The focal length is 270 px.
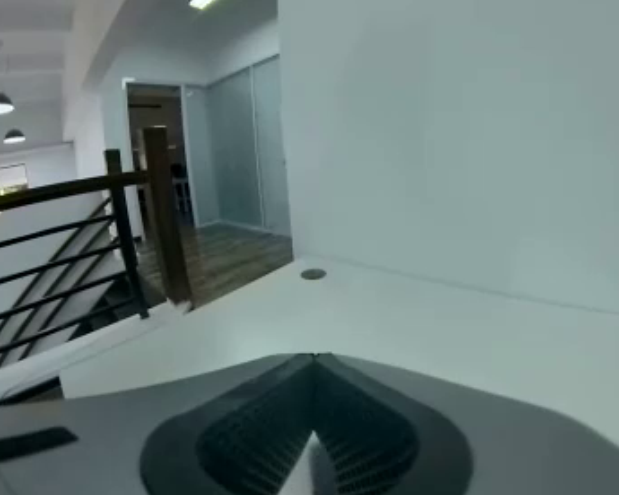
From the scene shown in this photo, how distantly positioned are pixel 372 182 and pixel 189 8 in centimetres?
449.0

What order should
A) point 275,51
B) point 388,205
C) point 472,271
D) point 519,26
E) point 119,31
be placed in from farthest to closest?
point 275,51 → point 119,31 → point 388,205 → point 472,271 → point 519,26

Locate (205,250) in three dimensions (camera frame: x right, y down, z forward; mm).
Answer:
(-1413, 49, 3564)

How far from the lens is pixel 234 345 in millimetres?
407

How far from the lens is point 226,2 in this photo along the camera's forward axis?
2.88 m

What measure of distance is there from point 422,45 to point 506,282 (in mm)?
483

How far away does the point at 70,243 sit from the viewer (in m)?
2.26

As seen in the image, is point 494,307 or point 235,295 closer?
point 494,307

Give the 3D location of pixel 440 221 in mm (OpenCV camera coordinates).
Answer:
(261, -49, 504)

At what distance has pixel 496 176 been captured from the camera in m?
0.41

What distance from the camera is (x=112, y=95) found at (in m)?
2.96

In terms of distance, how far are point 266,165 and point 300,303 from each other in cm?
350.4

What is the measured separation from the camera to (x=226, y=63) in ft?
11.26

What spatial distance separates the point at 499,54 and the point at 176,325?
73.8 cm

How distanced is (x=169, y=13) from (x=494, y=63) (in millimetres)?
4740

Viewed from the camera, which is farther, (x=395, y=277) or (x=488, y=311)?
(x=395, y=277)

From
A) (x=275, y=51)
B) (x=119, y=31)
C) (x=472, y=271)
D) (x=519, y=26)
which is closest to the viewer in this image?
(x=519, y=26)

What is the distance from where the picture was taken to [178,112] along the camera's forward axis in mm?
4096

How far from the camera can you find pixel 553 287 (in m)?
0.40

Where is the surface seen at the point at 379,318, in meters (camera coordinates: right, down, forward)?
(0.119, 0.123, 0.453)

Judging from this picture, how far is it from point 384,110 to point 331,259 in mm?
388

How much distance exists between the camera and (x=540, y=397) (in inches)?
9.74

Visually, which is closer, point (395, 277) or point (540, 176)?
point (540, 176)
